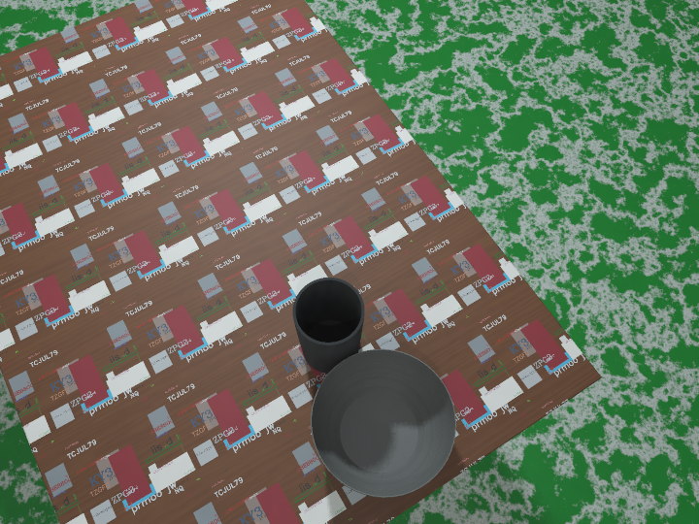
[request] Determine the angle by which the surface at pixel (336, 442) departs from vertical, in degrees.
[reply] 43 deg
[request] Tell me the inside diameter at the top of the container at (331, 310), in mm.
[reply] 94mm
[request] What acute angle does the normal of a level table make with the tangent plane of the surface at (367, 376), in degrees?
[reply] 31 deg
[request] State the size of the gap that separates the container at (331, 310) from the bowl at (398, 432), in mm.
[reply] 8mm
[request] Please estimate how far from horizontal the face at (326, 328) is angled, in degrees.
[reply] 0 deg
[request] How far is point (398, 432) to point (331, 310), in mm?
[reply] 220mm
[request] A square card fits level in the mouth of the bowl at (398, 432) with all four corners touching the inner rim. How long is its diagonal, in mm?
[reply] 203mm
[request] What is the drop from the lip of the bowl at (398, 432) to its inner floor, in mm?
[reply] 108mm
